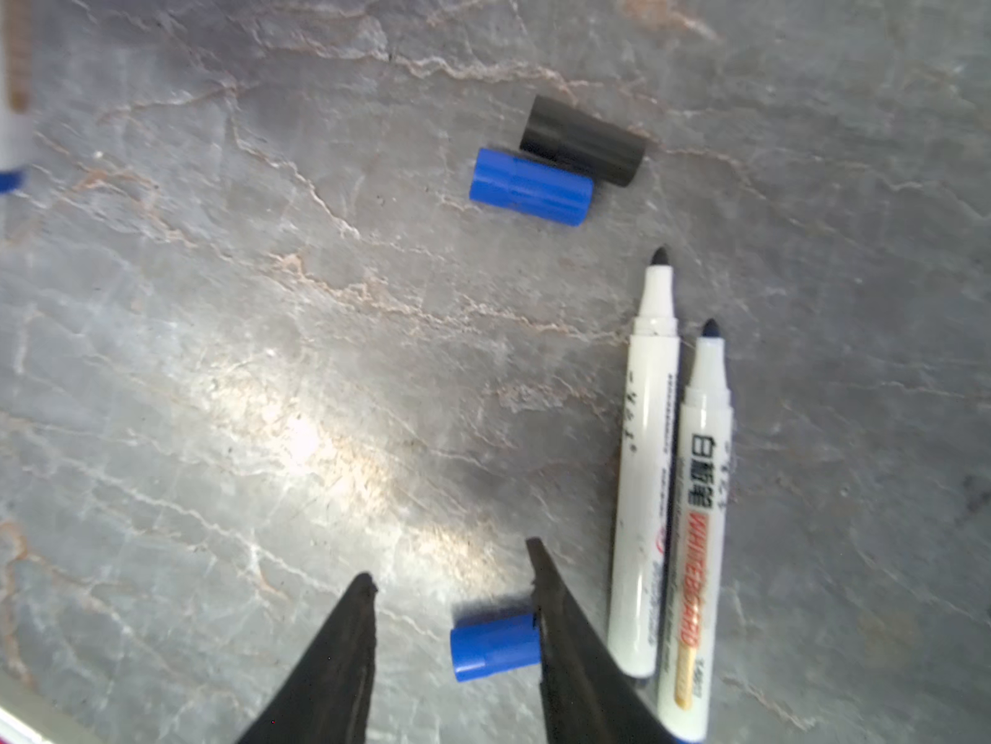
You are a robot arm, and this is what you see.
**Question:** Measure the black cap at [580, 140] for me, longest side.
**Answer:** About 0.03 metres

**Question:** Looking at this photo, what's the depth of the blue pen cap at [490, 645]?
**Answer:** About 0.13 metres

